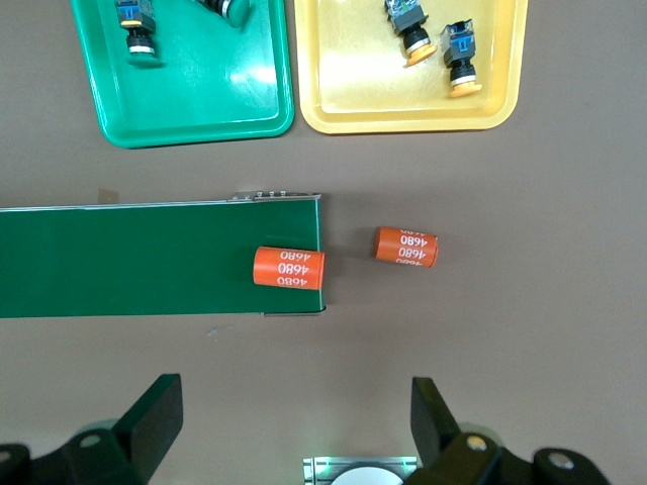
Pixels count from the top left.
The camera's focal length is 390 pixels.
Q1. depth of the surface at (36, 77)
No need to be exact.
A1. Estimated at 51 cm.

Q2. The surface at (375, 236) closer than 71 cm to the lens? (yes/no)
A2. Yes

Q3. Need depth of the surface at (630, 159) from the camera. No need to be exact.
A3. It's roughly 51 cm from the lens.

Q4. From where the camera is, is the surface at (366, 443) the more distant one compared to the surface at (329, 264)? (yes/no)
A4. Yes

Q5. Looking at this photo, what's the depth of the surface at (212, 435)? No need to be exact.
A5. The surface at (212, 435) sits about 67 cm away.

